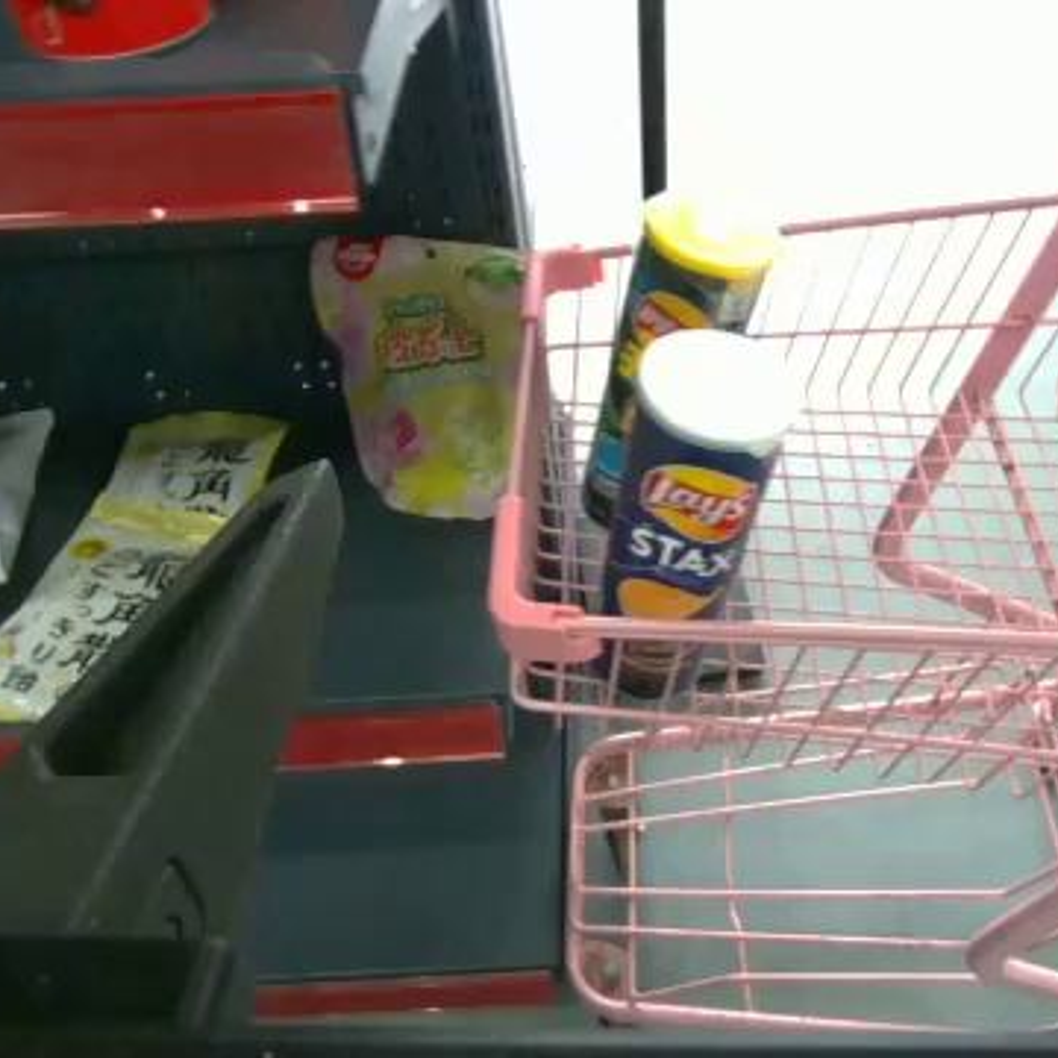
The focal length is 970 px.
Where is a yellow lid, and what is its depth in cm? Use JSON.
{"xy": [712, 239], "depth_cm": 46.7}
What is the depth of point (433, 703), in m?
0.645
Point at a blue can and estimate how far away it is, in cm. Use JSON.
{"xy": [700, 439], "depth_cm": 37.8}
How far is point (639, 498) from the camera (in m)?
0.421
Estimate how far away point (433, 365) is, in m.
0.687
